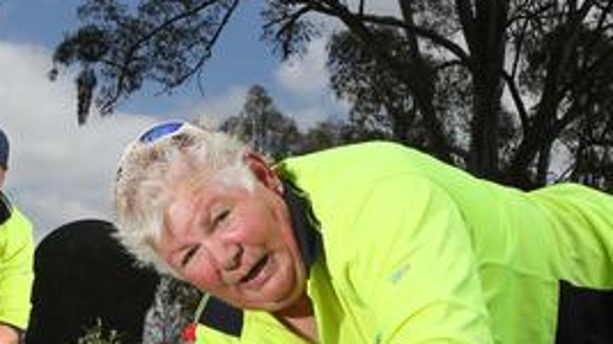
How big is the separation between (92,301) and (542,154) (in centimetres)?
846

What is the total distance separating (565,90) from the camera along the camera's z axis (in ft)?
58.1

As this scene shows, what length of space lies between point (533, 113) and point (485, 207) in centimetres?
1542

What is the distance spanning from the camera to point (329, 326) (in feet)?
8.36

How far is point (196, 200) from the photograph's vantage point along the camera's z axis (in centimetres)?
232

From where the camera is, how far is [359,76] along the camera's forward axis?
20.1 m

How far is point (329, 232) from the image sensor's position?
7.91 ft

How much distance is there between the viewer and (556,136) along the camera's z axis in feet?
59.3

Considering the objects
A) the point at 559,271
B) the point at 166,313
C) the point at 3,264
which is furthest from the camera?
the point at 166,313

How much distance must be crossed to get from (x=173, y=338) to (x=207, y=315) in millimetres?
9362

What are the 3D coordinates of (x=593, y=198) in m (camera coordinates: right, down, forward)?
(0.76, 0.07, 3.33)

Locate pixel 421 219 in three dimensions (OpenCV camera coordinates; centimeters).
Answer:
(21, 9, 230)

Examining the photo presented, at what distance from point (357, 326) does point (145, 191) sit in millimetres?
524

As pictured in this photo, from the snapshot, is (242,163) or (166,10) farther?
(166,10)

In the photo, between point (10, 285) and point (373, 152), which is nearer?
point (373, 152)

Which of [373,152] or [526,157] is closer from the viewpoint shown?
[373,152]

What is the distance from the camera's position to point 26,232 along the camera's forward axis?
6.23 meters

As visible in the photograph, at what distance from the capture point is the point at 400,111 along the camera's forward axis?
65.2 feet

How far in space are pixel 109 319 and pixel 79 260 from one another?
2.23ft

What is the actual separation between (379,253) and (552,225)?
848 mm

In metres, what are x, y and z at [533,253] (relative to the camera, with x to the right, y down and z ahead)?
(0.51, 0.19, 2.79)

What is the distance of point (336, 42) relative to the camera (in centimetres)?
2004

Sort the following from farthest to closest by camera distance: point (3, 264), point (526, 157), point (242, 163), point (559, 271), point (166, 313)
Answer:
point (526, 157) > point (166, 313) > point (3, 264) > point (559, 271) > point (242, 163)
